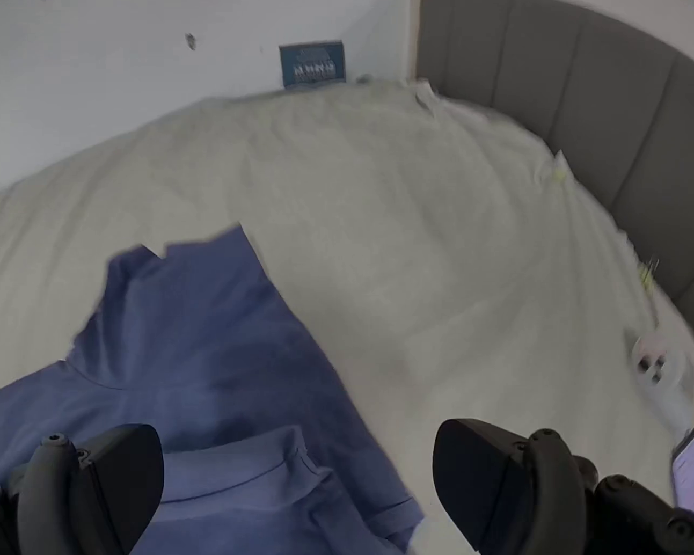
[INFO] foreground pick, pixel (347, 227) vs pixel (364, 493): pixel (364, 493)
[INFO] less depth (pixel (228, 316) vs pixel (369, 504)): pixel (369, 504)
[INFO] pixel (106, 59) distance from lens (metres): 0.465
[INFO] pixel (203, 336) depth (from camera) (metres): 0.218
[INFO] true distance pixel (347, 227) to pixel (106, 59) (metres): 0.779
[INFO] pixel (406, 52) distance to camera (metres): 0.742
